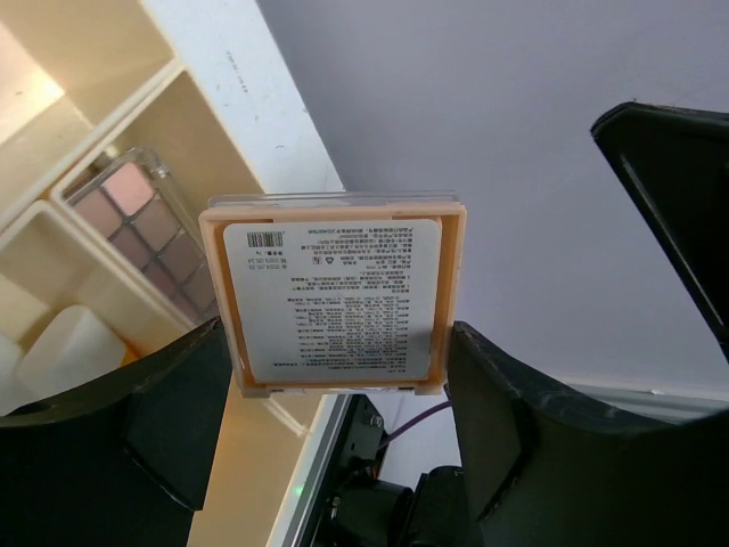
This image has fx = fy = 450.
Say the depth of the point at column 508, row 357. About 10.7 centimetres.
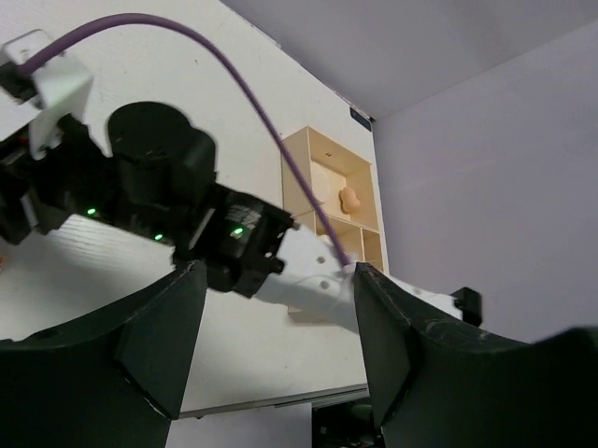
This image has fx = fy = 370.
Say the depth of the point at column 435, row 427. About 6.9 centimetres.
